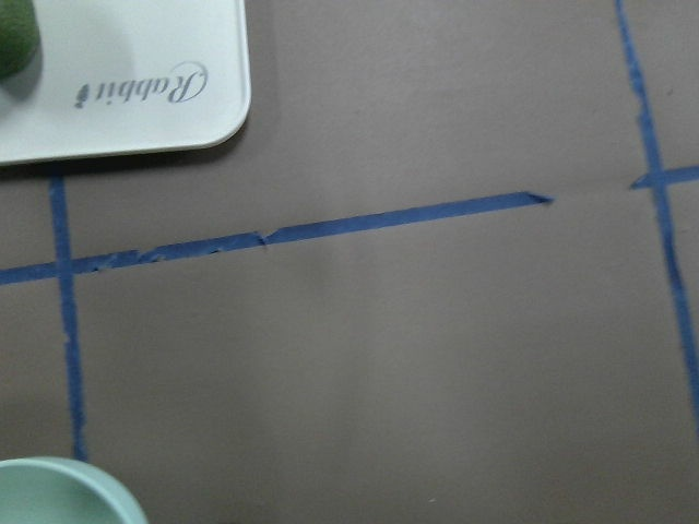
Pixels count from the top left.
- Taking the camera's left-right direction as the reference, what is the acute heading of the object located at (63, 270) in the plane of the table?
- ~82°
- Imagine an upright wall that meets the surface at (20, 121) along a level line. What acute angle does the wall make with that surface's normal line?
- ~3°
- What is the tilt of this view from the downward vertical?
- ~5°
